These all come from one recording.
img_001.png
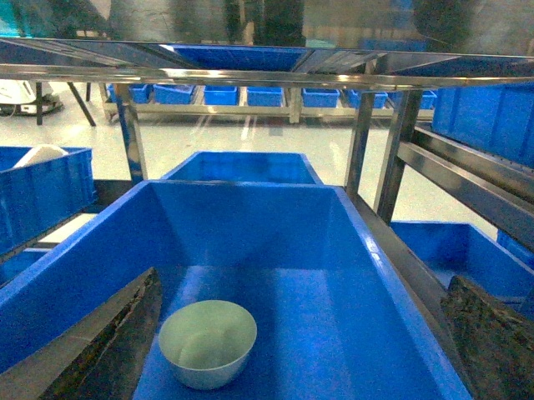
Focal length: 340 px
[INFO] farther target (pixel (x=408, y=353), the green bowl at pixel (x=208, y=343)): the green bowl at pixel (x=208, y=343)
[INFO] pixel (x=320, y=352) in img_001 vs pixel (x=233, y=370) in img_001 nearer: pixel (x=233, y=370) in img_001
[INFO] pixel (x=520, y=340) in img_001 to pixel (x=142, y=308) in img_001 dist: 89 mm
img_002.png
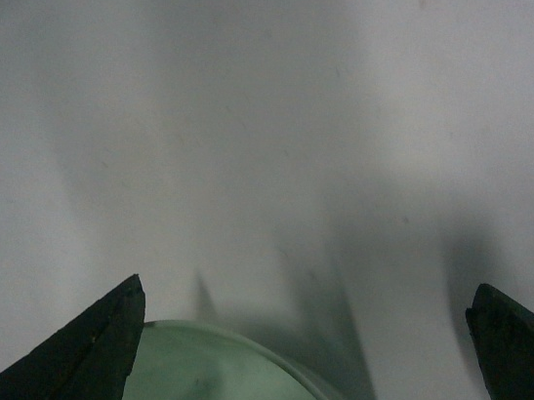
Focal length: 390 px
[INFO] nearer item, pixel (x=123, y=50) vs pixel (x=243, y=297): pixel (x=243, y=297)
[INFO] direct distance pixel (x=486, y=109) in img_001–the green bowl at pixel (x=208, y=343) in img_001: 778 mm
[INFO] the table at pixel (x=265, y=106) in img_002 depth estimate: 139 mm
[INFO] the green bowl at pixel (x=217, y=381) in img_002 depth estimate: 139 mm
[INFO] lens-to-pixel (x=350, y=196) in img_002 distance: 124 mm
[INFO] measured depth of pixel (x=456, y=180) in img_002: 111 mm
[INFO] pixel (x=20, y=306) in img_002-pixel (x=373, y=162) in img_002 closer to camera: pixel (x=373, y=162) in img_002
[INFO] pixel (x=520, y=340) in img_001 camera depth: 73 mm
